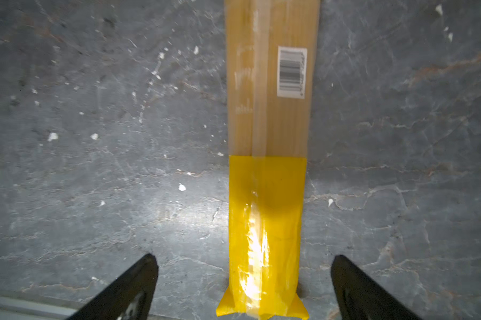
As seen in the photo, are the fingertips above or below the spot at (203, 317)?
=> above
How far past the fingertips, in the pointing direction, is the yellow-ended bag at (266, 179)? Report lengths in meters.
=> 0.061
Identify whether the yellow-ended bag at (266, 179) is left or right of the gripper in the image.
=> right
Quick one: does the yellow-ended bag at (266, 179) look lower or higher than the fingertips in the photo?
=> higher
